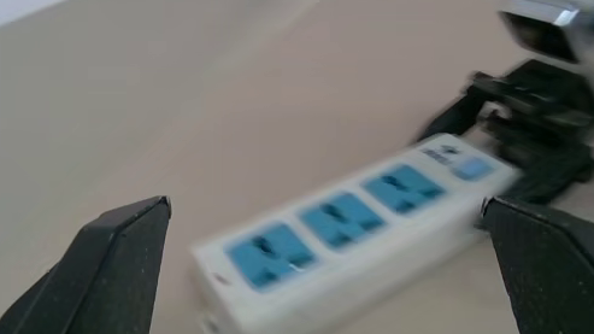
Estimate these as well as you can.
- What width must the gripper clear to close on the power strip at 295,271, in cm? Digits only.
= 7
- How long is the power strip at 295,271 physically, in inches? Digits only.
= 8
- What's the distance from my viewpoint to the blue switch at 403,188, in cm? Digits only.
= 27
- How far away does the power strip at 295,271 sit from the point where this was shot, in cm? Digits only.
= 23
